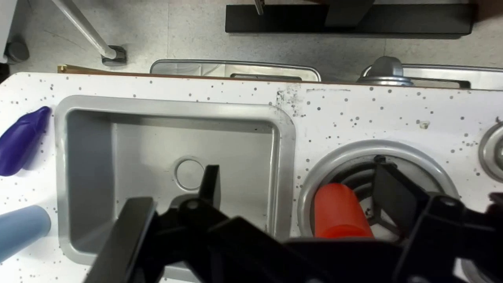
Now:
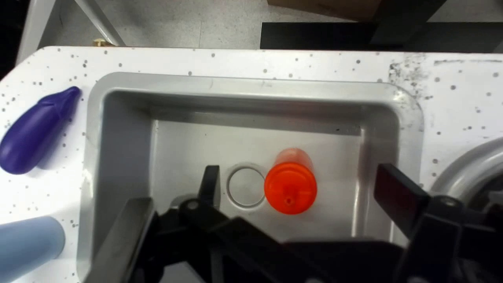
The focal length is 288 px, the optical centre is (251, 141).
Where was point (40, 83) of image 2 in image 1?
[16, 102]
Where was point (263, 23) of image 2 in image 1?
[227, 6]
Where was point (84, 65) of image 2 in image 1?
[51, 88]
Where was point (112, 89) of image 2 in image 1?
[73, 108]
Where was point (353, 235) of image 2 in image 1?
[269, 209]
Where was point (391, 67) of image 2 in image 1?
[278, 93]
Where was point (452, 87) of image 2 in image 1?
[318, 108]
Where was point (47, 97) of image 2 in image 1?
[24, 116]
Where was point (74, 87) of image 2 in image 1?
[45, 107]
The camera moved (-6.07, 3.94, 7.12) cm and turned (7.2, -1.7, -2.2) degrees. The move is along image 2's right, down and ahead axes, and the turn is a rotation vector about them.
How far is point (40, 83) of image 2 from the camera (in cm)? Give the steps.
Match in image 1: (16, 102)
Lens distortion: small
With the camera's turn undone = (16, 102) rotated by (-7.2, 1.7, 2.2) degrees = (33, 130)
Parallax in y = 130 − 83 = 47 px
Pixels from centre = 130 − 141 = -11 px
Depth = (focal length × move down − pixels from centre × move ahead) / parallax = (288 × 3.94 − (-11) × 7.12) / 47 = (1134.72 − (-78.32)) / 47 = 1213.04 / 47 = 25.8 cm
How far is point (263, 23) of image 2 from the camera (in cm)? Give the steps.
Match in image 1: (227, 6)
Lens distortion: small
With the camera's turn undone = (227, 6) rotated by (-7.2, 1.7, 2.2) degrees = (241, 47)
Parallax in y = 47 − 23 = 24 px
Pixels from centre = 47 − 141 = -94 px
Depth = (focal length × move down − pixels from centre × move ahead) / parallax = (288 × 3.94 − (-94) × 7.12) / 24 = (1134.72 − (-669.28)) / 24 = 1804 / 24 = 75.2 cm
